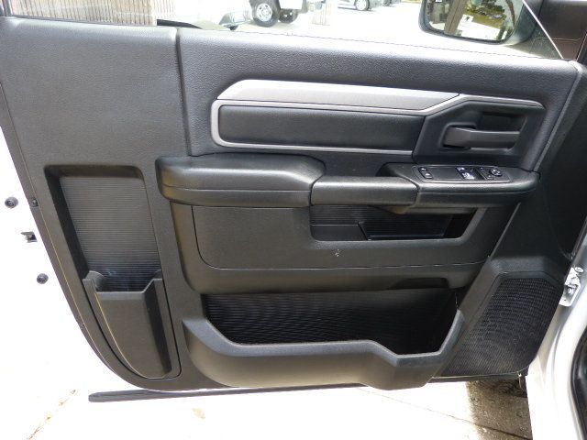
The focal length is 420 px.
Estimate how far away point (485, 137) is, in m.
0.694
